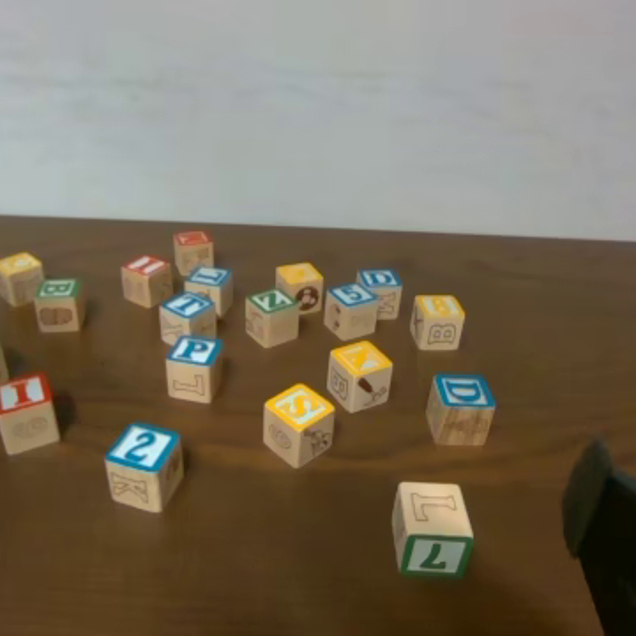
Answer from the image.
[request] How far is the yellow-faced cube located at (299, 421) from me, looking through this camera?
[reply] 307 millimeters
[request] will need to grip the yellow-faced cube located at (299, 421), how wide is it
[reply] 46 millimeters
